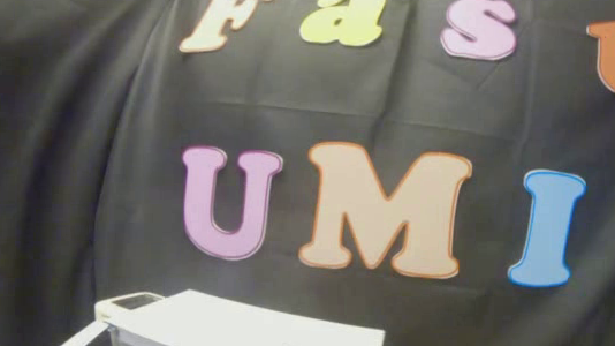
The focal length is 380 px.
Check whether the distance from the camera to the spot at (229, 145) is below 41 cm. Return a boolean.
False
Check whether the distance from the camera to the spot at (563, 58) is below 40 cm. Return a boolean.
False
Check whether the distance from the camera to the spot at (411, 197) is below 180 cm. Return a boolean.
True
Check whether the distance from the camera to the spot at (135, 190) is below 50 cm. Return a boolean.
False
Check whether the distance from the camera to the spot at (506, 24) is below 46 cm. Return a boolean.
False
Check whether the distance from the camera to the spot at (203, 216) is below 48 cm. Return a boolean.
False
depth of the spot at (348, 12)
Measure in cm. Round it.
Around 91 cm.
